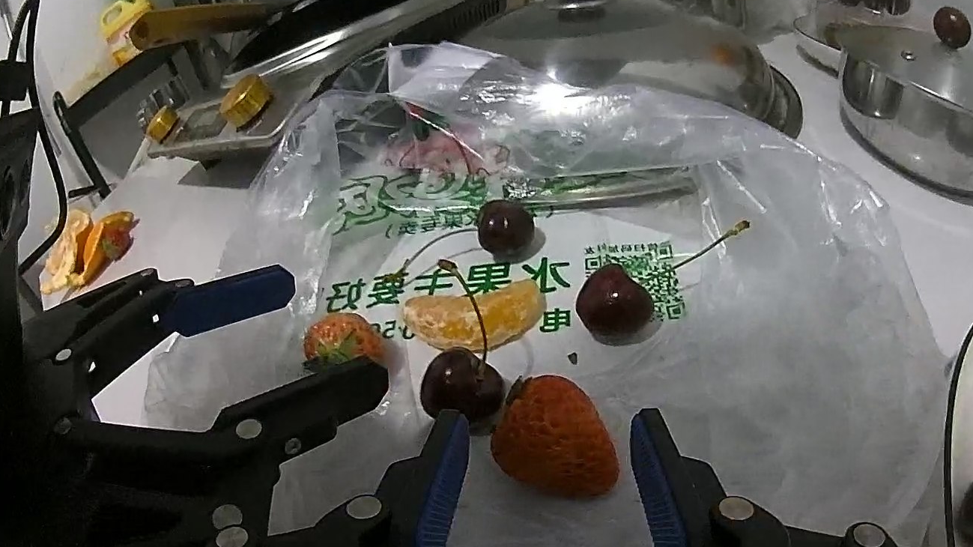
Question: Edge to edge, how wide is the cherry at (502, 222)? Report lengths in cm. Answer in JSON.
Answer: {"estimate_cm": 2.6}

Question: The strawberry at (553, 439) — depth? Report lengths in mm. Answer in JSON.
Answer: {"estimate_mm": 125}

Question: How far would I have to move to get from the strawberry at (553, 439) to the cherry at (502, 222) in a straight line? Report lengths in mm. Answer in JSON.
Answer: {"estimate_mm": 111}

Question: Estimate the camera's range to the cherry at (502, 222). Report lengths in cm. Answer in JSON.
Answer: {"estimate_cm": 20.5}

